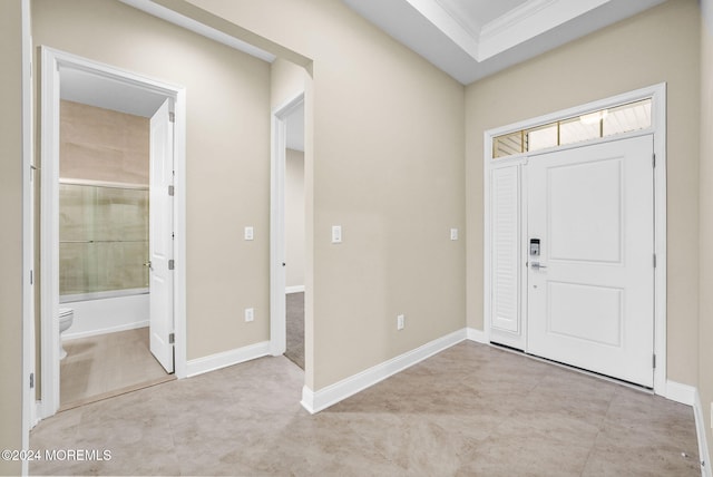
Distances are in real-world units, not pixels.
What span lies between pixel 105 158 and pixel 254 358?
11.6ft

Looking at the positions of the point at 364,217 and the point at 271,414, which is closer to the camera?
the point at 271,414

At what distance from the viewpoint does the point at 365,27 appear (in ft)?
8.09

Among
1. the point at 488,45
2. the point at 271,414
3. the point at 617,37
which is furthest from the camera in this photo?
the point at 488,45

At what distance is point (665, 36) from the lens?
7.43 feet

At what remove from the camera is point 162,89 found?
2566mm

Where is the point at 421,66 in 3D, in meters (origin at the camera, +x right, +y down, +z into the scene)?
(0.64, -1.69, 2.99)

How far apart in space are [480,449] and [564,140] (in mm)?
2652

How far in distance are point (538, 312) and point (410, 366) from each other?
1359mm

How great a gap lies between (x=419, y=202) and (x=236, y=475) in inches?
96.4

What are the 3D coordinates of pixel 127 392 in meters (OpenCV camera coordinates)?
(-1.77, 1.19, 2.36)

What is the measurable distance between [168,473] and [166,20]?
3.27 m

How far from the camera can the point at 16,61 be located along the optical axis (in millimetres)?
1266

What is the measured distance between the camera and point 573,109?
272 centimetres

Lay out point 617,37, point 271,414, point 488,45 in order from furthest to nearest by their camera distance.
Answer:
point 488,45 > point 617,37 > point 271,414

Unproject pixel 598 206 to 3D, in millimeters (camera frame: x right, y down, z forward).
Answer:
(2053, -269, 2586)

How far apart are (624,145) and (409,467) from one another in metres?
2.83

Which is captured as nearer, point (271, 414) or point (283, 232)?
point (271, 414)

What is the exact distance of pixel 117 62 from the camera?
2.36 m

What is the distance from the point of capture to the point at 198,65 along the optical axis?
275cm

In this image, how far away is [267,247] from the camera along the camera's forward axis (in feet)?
10.5

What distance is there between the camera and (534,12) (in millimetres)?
2639

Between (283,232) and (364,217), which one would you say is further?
(283,232)
